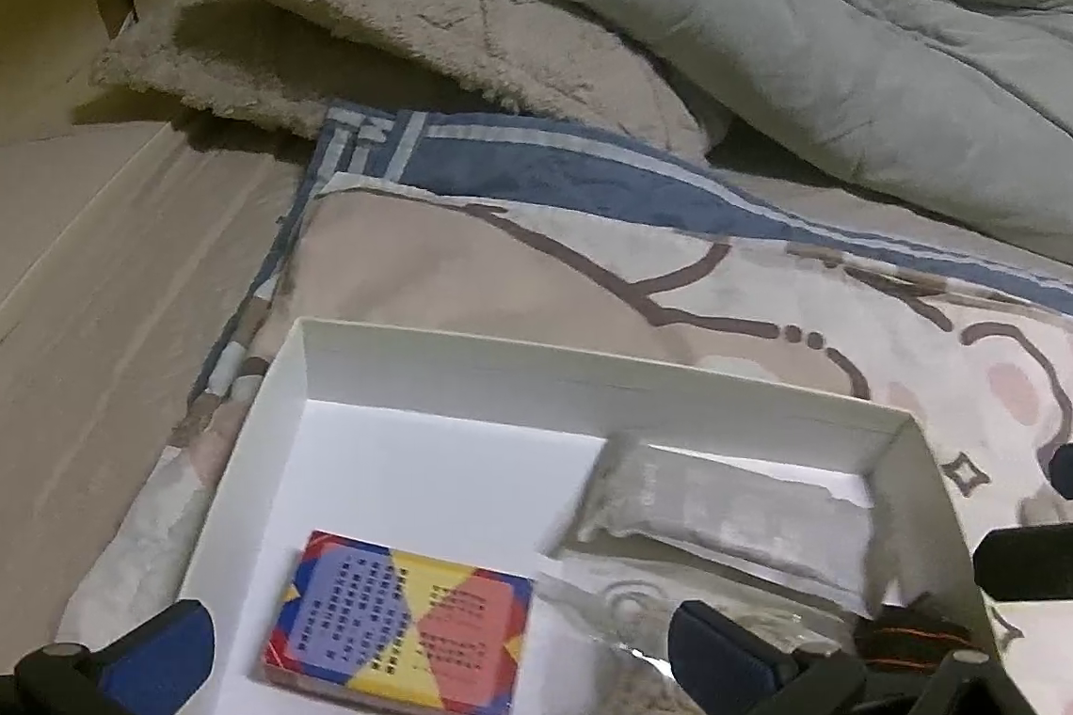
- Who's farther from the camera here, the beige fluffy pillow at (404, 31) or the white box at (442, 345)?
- That's the beige fluffy pillow.
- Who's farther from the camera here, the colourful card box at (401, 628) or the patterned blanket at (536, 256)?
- That's the patterned blanket.
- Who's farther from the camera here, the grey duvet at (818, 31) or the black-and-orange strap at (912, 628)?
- That's the grey duvet.
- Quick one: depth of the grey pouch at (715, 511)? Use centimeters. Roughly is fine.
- The grey pouch at (715, 511) sits about 29 centimeters away.
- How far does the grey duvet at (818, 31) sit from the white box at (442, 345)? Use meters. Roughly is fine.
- About 0.48 meters apart.
